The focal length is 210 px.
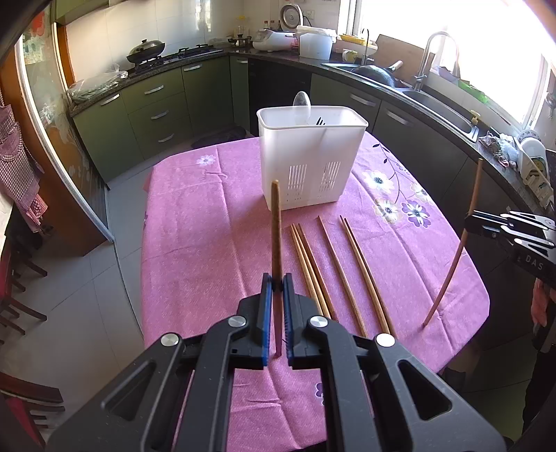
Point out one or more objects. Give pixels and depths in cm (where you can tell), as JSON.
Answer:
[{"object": "table", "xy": [195, 223], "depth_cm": 33.7}, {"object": "wooden chopstick", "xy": [276, 226], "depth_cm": 11.6}, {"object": "wok", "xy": [145, 50]}, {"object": "spoon", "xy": [301, 101], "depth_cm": 26.1}, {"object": "sink", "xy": [441, 108], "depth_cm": 71.9}, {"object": "white utensil holder", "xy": [311, 156], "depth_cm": 27.0}]

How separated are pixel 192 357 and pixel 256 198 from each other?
324 mm

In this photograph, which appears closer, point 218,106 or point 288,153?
point 288,153

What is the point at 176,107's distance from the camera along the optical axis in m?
1.331

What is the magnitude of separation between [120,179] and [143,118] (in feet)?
1.816

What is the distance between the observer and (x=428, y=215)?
365mm

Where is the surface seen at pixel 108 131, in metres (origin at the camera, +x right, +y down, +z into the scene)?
(-1.216, -0.697, 1.075)

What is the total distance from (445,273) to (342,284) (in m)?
0.211

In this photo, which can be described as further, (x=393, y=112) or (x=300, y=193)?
(x=393, y=112)

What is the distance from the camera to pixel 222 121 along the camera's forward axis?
5.618 ft

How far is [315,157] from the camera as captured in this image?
0.272 metres

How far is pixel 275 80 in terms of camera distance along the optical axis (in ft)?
3.548

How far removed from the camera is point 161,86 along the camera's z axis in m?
1.121

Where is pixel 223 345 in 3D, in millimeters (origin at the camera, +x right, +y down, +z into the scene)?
(-18, 41, 65)

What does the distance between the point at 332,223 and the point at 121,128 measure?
64.30 inches

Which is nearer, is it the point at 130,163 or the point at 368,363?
the point at 368,363

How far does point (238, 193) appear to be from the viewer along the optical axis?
1.242 ft

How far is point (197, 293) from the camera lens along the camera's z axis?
0.268 meters
